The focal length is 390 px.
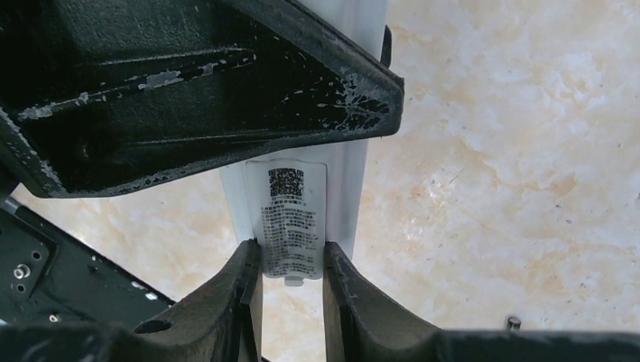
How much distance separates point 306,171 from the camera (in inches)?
4.72

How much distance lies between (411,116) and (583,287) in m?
0.204

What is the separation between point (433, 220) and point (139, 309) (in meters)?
0.279

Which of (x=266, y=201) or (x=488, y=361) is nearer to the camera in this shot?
(x=488, y=361)

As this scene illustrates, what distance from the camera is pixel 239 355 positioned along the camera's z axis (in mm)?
71

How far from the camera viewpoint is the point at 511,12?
11.35 inches

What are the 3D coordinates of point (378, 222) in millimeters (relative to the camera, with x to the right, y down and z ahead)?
(48, 35, 327)

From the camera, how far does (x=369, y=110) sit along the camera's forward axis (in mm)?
88

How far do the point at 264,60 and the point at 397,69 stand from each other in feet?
0.786

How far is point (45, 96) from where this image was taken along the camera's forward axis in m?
0.074

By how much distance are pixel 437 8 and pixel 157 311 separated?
0.350m

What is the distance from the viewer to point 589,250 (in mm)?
321

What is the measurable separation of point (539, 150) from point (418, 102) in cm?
10.1

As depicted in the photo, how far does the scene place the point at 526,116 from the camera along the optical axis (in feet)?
0.994

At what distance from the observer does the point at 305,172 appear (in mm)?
120

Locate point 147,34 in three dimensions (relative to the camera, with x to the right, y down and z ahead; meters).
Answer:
(-0.034, -0.028, 0.075)

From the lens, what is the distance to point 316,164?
0.389 feet

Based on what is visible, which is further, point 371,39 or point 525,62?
point 525,62

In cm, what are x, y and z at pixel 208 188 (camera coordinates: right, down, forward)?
(-9.6, 0.6, 32.9)

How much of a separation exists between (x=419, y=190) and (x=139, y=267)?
258mm

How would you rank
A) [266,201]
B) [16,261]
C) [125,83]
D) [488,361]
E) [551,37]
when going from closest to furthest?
[488,361], [125,83], [266,201], [551,37], [16,261]

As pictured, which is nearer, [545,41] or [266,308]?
[545,41]

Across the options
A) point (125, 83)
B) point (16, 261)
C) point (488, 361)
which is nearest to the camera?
point (488, 361)
